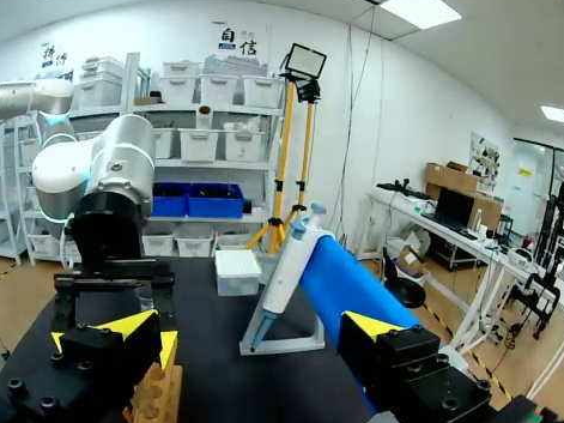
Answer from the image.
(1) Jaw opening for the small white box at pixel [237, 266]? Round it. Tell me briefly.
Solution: The width of the small white box at pixel [237, 266] is 10 cm.
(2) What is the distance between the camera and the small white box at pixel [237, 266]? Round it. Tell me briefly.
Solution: In camera coordinates, the small white box at pixel [237, 266] has a depth of 62 cm.
